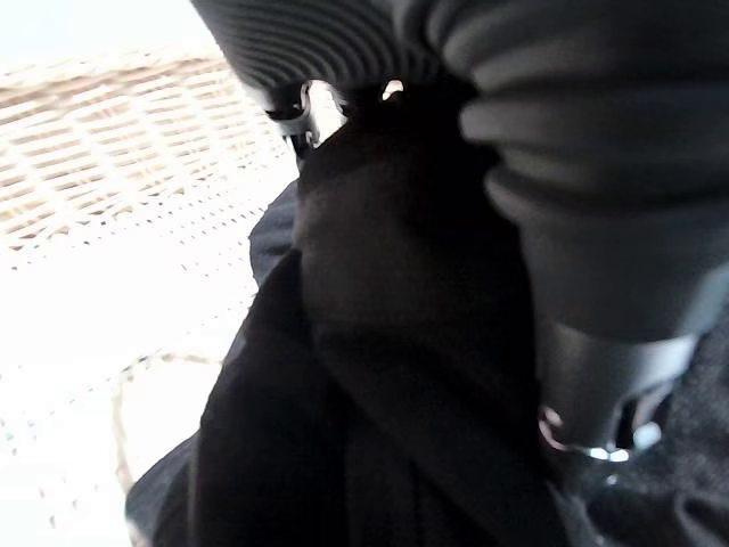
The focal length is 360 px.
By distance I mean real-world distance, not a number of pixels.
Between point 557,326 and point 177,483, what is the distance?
10.1 cm

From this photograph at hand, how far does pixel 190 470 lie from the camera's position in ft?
0.290

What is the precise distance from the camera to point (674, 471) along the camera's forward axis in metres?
0.102

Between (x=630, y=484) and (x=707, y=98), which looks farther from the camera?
(x=630, y=484)

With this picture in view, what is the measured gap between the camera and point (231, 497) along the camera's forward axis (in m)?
0.077

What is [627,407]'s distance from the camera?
6.8 centimetres

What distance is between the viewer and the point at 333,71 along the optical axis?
0.079 m

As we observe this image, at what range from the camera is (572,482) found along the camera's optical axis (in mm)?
82

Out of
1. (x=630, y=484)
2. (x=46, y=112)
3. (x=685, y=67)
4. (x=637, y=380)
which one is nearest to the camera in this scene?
(x=685, y=67)

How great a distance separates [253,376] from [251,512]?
0.031m

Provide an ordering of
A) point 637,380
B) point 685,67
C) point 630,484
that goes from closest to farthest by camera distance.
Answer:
point 685,67 < point 637,380 < point 630,484

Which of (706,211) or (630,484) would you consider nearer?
(706,211)

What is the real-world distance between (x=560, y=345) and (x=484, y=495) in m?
0.036

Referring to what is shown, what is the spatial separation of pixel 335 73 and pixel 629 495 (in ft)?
0.447

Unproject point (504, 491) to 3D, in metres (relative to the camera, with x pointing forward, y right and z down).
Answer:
(0.077, 0.028, 0.042)

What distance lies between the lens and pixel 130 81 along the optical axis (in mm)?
177

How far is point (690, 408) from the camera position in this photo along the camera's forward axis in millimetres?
106

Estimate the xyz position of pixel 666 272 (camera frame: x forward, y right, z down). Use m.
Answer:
(0.052, 0.043, -0.003)

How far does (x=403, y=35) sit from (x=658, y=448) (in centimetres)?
12.8

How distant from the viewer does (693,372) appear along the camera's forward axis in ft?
0.361

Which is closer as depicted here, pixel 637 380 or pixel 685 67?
pixel 685 67

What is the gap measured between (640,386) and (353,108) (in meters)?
0.104

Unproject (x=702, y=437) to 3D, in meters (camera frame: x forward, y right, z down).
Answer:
(0.104, 0.097, 0.042)
